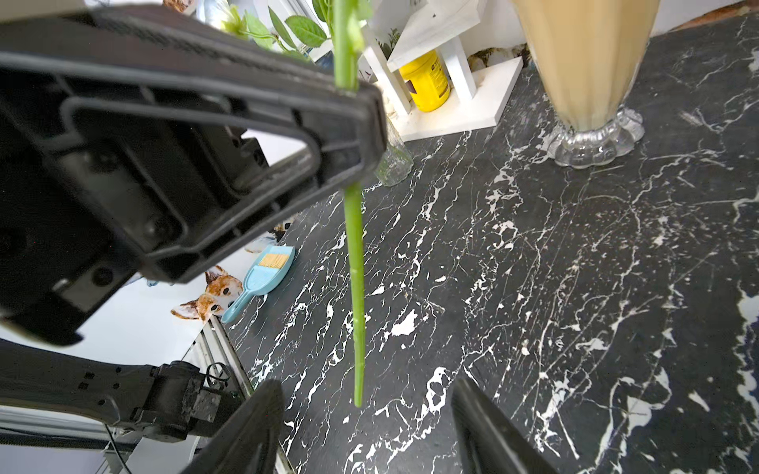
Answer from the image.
Robot, how far are your fingertips from the leaf at [304, 27] (millimeters)? No need to be exact.
410
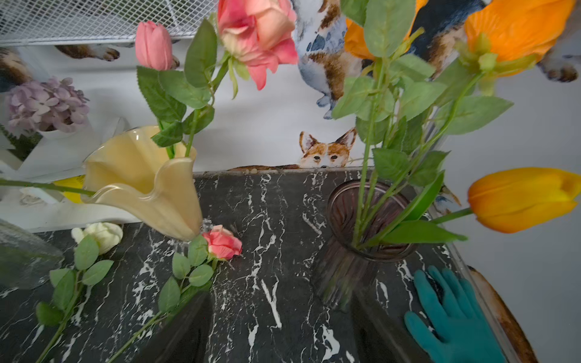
Robot, how far are your fingertips from the pink rose at [255, 23] (millimeters)? No need to be exact.
161
